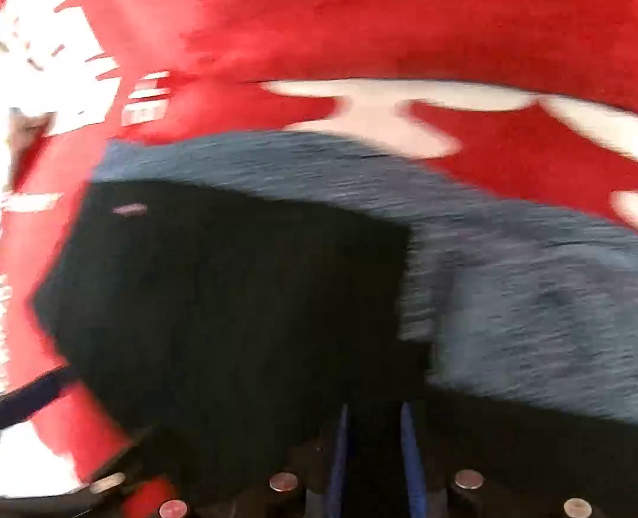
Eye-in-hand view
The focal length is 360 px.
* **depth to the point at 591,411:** 9.4 cm
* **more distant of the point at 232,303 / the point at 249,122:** the point at 249,122
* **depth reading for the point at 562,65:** 14.8 cm
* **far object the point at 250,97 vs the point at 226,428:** the point at 250,97
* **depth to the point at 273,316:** 15.4 cm
